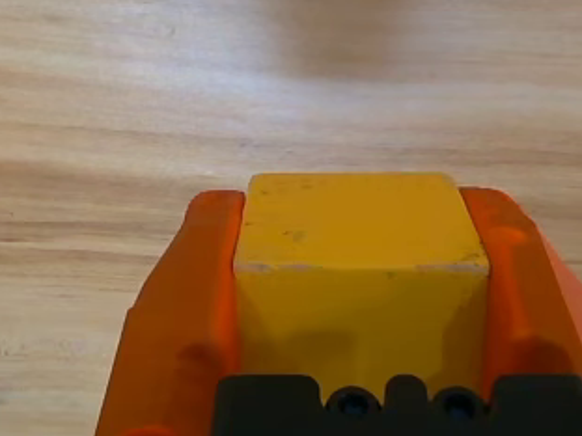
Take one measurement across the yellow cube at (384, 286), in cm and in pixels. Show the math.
Actual span ≈ 3.8 cm
Endpoints: (237, 286), (485, 286)
Span in pixels = 485 - 237 = 248 px
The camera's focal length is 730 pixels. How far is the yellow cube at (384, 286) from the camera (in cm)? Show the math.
Distance from the camera = focal length × actual span / span in pixels = 730 × 3.8 / 248 = 11.2 cm
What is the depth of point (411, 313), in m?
0.115
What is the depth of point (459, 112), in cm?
22.7
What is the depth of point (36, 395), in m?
0.275
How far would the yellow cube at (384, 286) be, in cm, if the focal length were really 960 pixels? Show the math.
Distance from the camera = focal length × actual span / span in pixels = 960 × 3.8 / 248 = 14.7 cm
